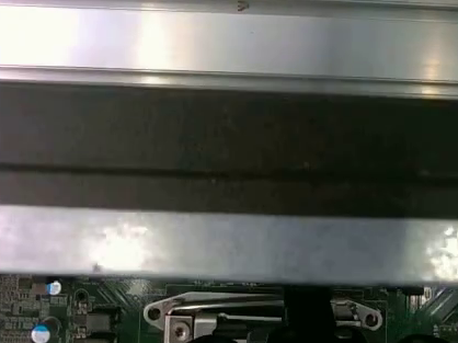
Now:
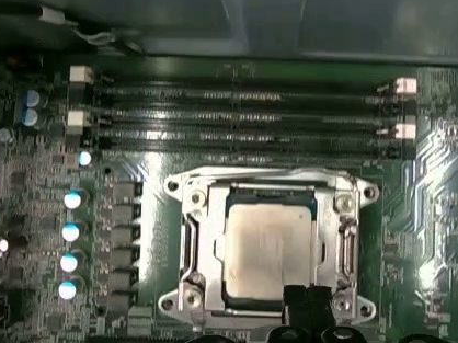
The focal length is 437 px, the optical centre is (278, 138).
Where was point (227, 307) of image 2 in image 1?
out of view
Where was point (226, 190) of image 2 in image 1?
[213, 321]
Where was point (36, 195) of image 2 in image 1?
[1, 324]
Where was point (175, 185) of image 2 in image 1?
[157, 312]
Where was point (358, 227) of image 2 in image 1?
out of view
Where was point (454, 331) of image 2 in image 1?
out of view
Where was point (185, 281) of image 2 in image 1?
out of view
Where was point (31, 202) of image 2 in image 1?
out of view
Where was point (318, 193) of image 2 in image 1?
hidden
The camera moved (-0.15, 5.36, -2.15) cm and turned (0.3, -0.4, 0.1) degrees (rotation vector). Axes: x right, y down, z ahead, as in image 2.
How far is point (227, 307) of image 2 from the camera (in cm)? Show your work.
In image 1: out of view, so can't triangulate
Depth ≈ 20.0 cm
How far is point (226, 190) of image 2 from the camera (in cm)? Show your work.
In image 1: (213, 321)
Lens distortion: small
Corrected for the turn = (213, 321) rotated by (-0.3, 0.4, -0.1) degrees = (216, 324)
Shift in y = 324 - 190 = 134 px
Pixels from centre = 324 - 138 = 186 px
Depth = (focal length × move down - pixels from centre × move ahead) / shift = (437 × 5.36 - 186 × (-2.15)) / 134 = (2342.32 - (-399.9)) / 134 = 2742.22 / 134 = 20.5 cm
